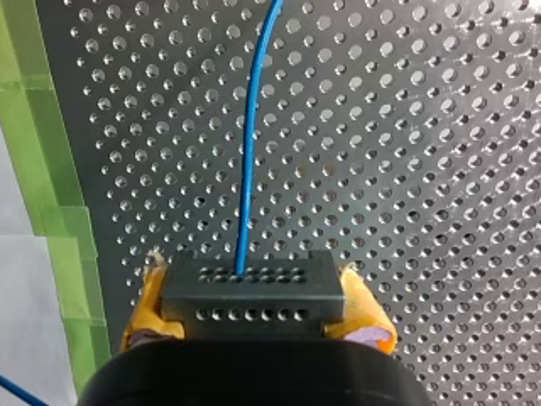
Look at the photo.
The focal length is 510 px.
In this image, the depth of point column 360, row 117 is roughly 360 millimeters.
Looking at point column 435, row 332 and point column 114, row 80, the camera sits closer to point column 114, row 80.
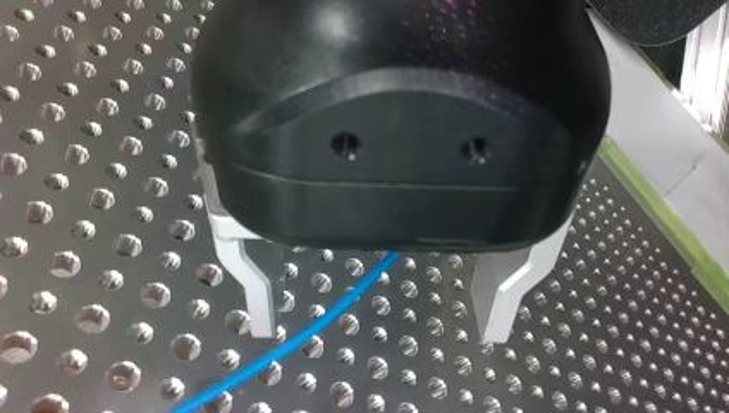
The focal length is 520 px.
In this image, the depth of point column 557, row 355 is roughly 260 millimeters.
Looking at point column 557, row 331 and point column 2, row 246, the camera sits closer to point column 2, row 246.
